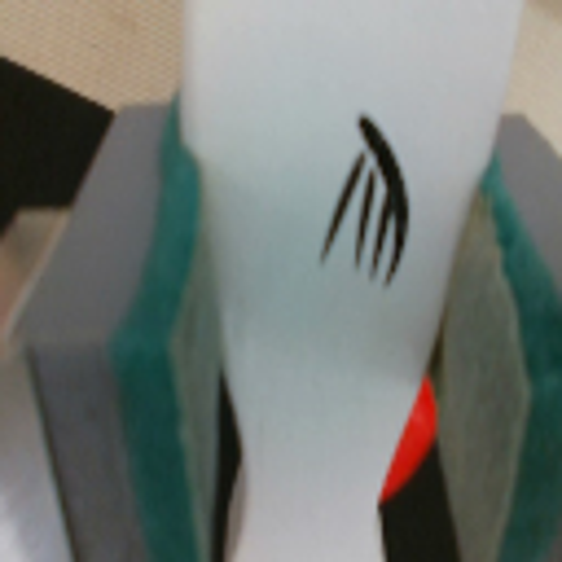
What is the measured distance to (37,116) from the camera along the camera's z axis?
20.2 cm

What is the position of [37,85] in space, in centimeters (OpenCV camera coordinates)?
(-8.9, -5.5, 19.9)

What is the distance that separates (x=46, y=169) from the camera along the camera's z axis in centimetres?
20.9

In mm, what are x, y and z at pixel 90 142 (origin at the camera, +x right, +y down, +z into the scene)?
(-73, -41, 207)

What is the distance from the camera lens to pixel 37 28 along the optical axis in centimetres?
19.3

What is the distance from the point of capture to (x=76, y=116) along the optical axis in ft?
0.67

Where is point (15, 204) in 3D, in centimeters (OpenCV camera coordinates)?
(-10.4, -2.4, 21.1)

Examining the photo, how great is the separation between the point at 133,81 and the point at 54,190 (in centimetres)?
4.7

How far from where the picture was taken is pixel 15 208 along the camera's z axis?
0.21m

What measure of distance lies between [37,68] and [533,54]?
0.19 m

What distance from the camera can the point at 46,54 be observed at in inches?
7.70

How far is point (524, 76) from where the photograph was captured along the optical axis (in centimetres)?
20.9

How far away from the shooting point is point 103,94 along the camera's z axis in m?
0.20

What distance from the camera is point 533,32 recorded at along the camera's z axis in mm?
204
